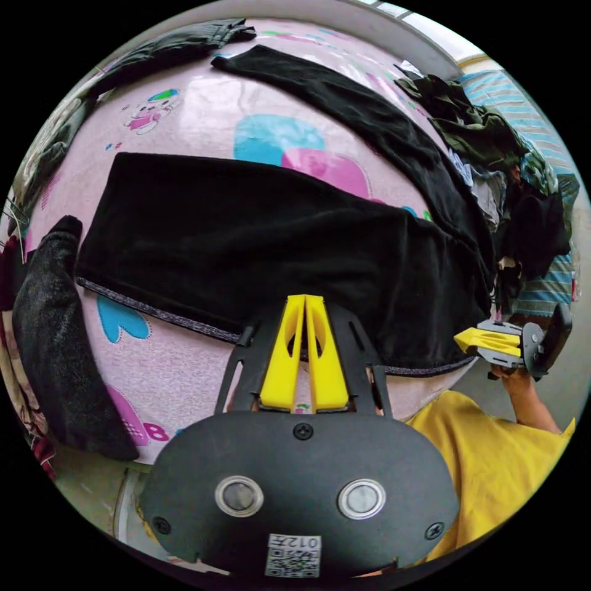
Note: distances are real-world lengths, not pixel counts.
The spot at (262, 437) and the spot at (343, 434) sit about 0.026 m from each other.
The spot at (385, 431) and the spot at (352, 450) sit about 0.013 m from each other.
The spot at (295, 433) and the spot at (252, 436) sit about 0.014 m from each other.
Relative to the camera, the spot at (343, 434) sits at a depth of 0.045 m.
The spot at (295, 433) sits 0.047 m from the camera.
The depth of the spot at (285, 425) is 0.049 m.
The spot at (385, 431) is at a depth of 0.045 m.
